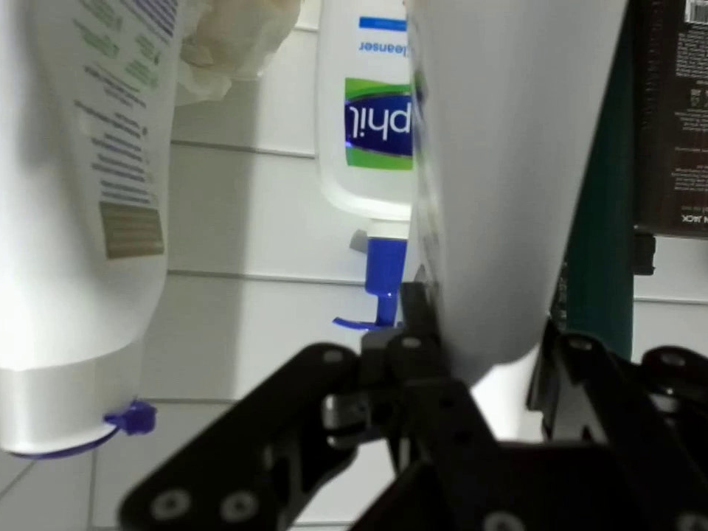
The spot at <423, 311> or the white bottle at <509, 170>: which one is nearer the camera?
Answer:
The white bottle at <509, 170>
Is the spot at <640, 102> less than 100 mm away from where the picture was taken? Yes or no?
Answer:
No
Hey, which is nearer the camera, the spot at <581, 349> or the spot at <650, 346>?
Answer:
The spot at <581, 349>
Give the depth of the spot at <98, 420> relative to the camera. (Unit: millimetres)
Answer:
161 mm
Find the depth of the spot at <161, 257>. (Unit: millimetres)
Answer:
192 mm
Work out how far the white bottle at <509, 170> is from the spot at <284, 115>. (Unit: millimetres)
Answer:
219 mm
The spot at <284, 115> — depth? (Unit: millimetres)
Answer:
318 mm
